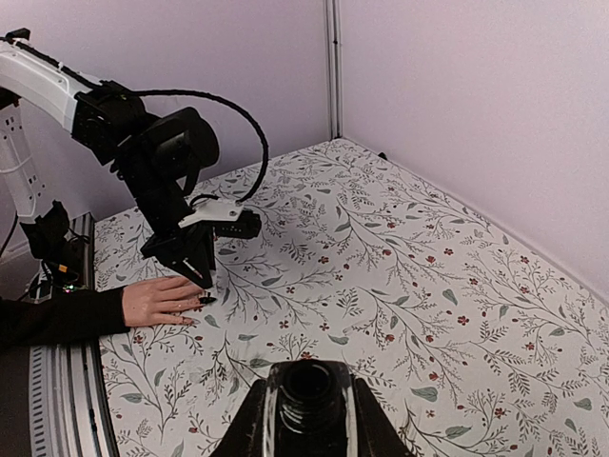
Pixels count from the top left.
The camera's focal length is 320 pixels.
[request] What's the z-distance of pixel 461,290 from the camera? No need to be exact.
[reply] approximately 442 mm
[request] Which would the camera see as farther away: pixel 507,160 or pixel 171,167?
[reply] pixel 507,160
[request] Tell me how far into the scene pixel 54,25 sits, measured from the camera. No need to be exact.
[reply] approximately 452 mm
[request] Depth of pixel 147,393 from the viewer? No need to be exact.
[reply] approximately 340 mm
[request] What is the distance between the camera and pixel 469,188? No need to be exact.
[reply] approximately 609 mm
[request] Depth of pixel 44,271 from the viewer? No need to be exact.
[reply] approximately 484 mm
